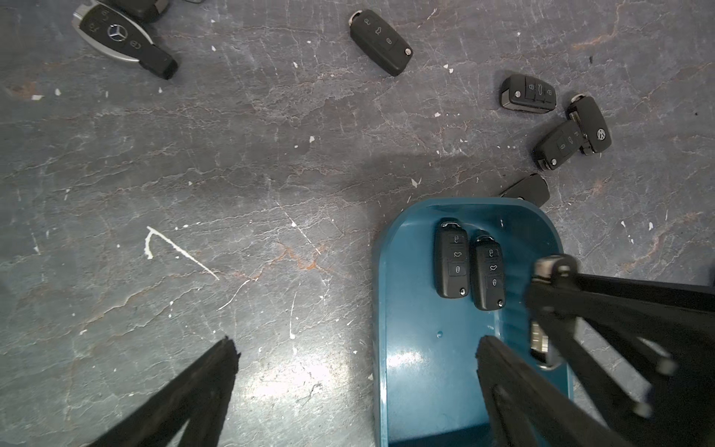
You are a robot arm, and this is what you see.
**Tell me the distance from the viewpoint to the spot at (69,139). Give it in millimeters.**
201

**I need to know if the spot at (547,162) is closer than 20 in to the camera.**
Yes

